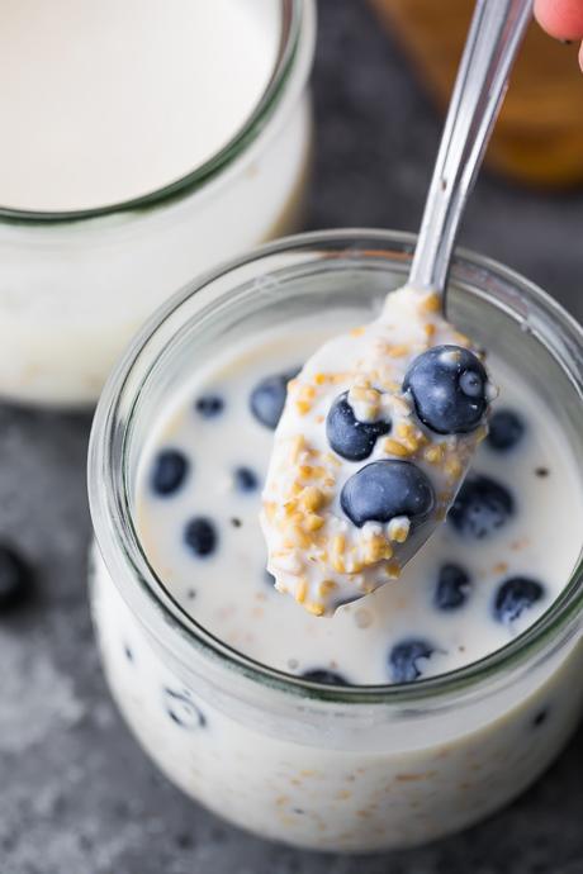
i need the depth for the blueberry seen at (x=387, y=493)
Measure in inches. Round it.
The blueberry seen at (x=387, y=493) has a depth from the camera of 13 in.
